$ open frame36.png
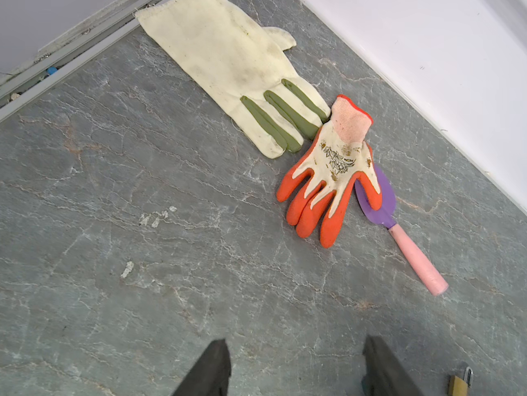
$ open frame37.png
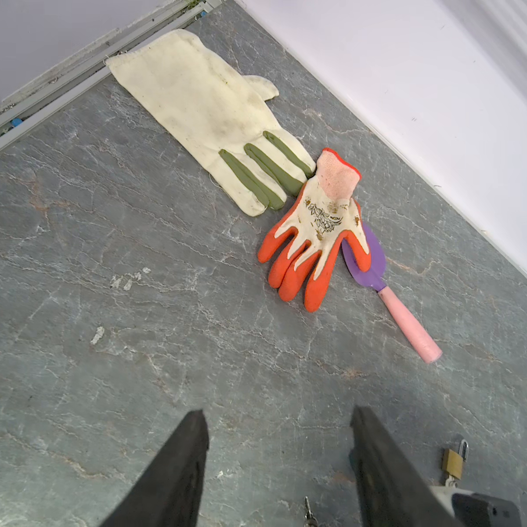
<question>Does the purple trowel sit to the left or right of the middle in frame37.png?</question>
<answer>right</answer>
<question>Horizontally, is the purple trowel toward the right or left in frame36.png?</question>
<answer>right</answer>
